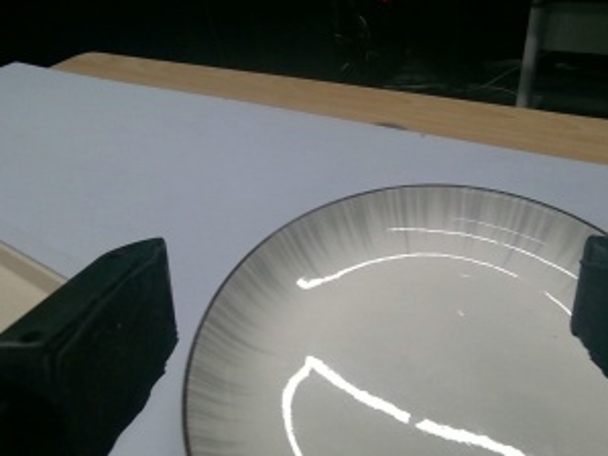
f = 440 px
[request] I need to know which of the surface at (7, 324) and the surface at (190, 129) is farther from the camera. Reply in plain English.
[reply] The surface at (190, 129), by depth.
[request] What's the depth of the surface at (491, 375) in this frame, in centimetres? Reply in plain English.
[reply] That's 17.6 cm.
[request] At what distance from the camera does the surface at (456, 143) appear, in centimetres? Reply in plain English.
[reply] 30.5 cm from the camera.
